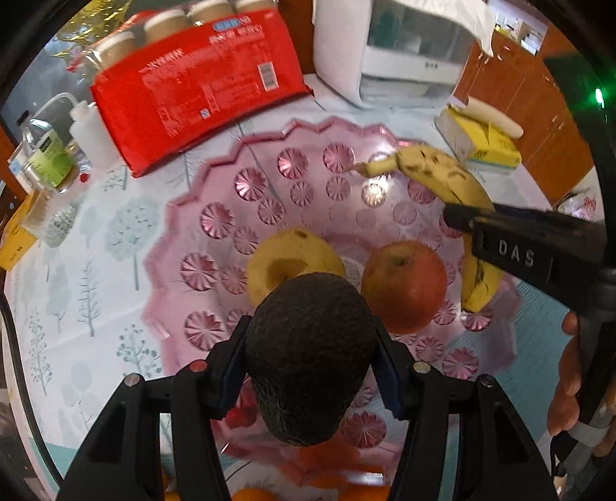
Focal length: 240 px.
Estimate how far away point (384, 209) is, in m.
0.214
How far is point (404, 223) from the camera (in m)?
0.210
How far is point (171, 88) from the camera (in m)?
0.186
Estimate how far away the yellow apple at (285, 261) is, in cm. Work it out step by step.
Physical size ≈ 6.0 cm
Edges: (246, 275), (332, 247)
Size in pixels = √((332 − 246)² + (275 − 247)²) = 90 px
Distance from the camera = focal length × physical size ÷ size in pixels = 240 × 6.0 ÷ 90 = 16.0 cm
